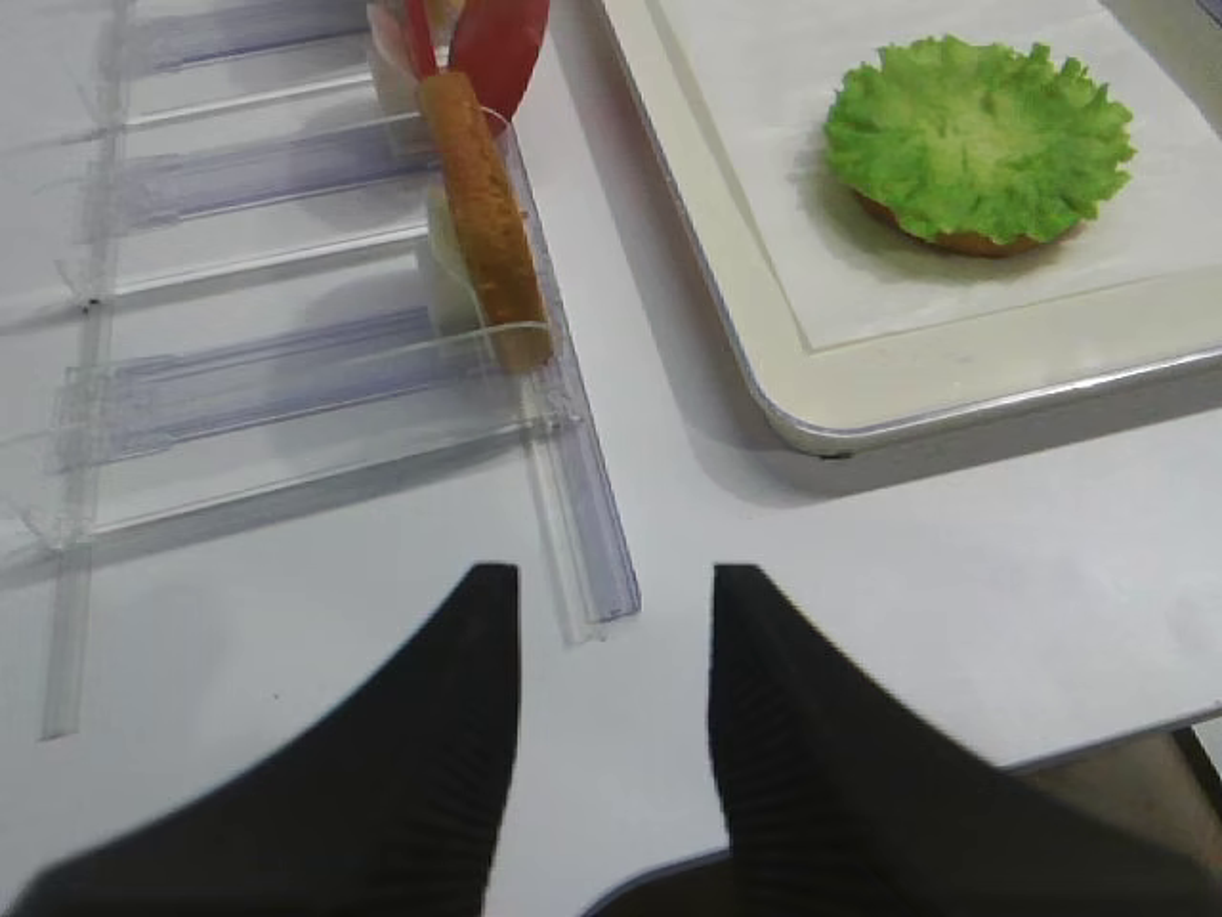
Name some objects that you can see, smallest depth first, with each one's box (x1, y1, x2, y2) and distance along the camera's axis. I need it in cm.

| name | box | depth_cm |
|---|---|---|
| brown bread slice | [418, 71, 552, 373] | 26.7 |
| metal tray | [603, 0, 1222, 457] | 33.1 |
| brown bread slice | [855, 193, 1054, 258] | 35.2 |
| red tomato slice | [403, 0, 437, 80] | 35.2 |
| green lettuce | [825, 36, 1134, 245] | 37.2 |
| red tomato slice | [449, 0, 550, 122] | 37.2 |
| white paper sheet | [657, 0, 1222, 350] | 43.1 |

